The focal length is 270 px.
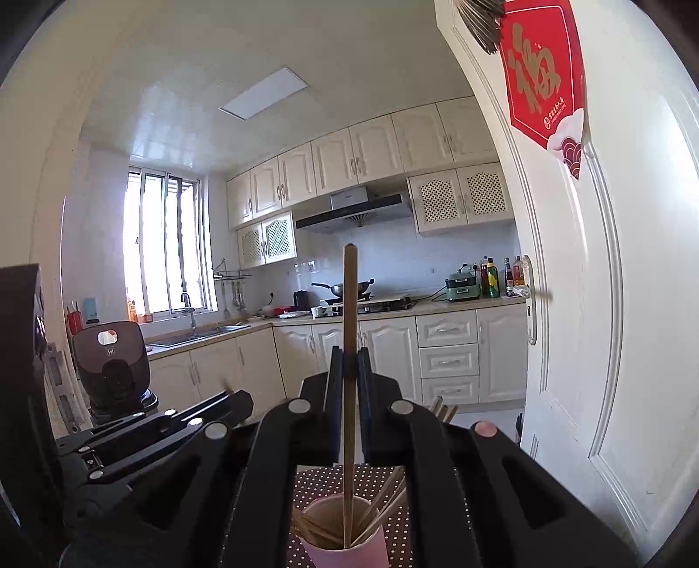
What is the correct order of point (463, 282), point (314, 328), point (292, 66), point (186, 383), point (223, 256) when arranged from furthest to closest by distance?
point (223, 256) > point (314, 328) > point (463, 282) > point (186, 383) > point (292, 66)

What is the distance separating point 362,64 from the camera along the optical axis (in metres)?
1.219

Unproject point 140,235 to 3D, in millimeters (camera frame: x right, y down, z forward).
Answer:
(-1683, -402, 1676)

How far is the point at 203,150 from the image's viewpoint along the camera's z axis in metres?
1.852

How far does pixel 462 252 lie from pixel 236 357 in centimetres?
187.2

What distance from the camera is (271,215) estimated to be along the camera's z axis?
2369 millimetres

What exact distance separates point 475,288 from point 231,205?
2.360m

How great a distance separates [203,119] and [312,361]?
2002mm

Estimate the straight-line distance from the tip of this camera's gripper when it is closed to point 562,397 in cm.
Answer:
59.7

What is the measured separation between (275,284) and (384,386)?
277.7 cm

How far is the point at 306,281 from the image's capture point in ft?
8.502

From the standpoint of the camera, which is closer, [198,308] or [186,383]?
[186,383]

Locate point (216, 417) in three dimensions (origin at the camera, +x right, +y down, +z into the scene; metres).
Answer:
(-0.072, 0.072, 0.122)

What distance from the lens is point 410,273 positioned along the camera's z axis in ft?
7.120

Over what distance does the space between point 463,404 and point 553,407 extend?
1273 mm

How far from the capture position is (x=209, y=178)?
90.46 inches

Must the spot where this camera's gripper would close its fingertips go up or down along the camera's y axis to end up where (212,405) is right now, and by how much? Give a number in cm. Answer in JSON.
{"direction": "down", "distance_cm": 3.0}

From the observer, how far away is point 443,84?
55.82 inches

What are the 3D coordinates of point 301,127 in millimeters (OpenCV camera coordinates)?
(-377, -1254, 1873)

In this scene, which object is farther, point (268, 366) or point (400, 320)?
point (268, 366)

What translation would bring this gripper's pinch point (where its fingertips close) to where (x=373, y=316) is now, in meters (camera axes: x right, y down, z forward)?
(0.165, 0.178, 1.680)

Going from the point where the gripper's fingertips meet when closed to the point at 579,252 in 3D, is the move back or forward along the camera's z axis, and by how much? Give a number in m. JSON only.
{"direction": "forward", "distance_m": 0.210}

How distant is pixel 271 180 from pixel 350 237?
0.897m

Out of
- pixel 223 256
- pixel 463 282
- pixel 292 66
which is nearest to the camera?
pixel 292 66

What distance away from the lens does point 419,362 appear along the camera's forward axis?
5.559ft

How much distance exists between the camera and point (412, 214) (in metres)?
1.995

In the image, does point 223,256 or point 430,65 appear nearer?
point 430,65
